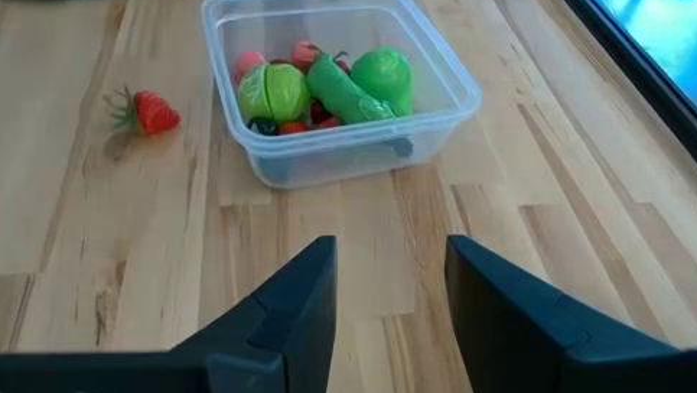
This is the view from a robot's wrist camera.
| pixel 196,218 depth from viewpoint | 305 mm |
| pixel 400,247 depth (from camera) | 308 mm |
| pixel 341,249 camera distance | 302 mm |
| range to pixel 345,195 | 330 mm |
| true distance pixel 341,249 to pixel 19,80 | 293 mm |
